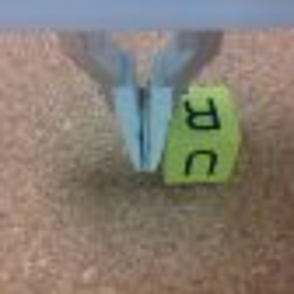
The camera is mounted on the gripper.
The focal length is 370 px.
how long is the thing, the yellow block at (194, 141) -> 5 cm.
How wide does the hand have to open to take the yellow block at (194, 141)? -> 3 cm.
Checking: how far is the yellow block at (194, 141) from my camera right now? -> 16 cm.
